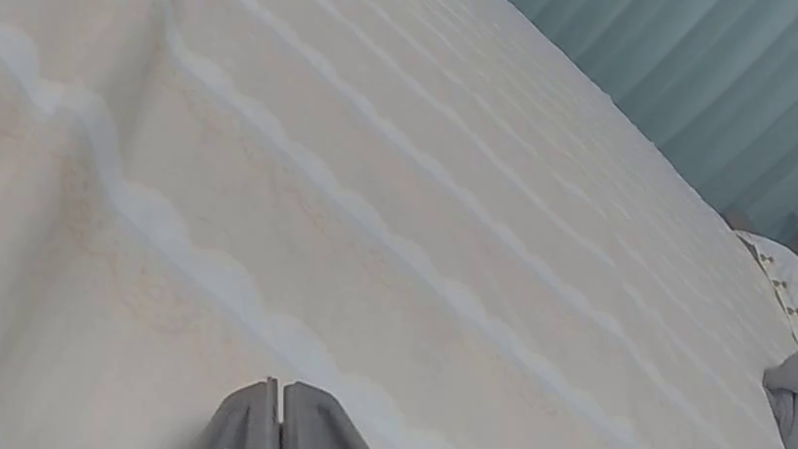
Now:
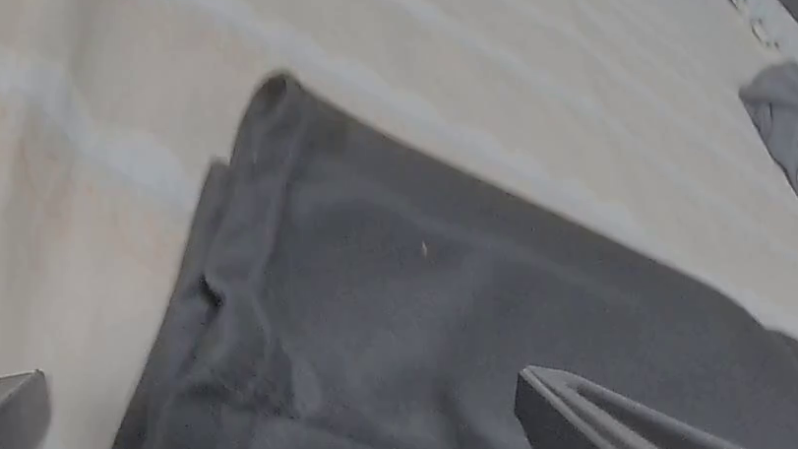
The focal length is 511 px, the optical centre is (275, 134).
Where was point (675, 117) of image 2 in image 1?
[703, 426]
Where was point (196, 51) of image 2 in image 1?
[171, 355]
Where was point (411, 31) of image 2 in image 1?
[447, 336]
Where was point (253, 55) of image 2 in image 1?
[245, 369]
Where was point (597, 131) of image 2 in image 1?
out of view
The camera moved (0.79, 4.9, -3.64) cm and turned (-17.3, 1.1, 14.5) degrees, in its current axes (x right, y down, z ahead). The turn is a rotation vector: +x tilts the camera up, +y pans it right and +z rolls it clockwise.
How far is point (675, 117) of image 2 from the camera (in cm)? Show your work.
Match in image 1: (703, 426)
Lens distortion: too large to triangulate
Depth by eye ≈ 32.7 cm
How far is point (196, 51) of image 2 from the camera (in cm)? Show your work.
Match in image 1: (171, 355)
Lens distortion: too large to triangulate
Depth by eye ≈ 16.6 cm
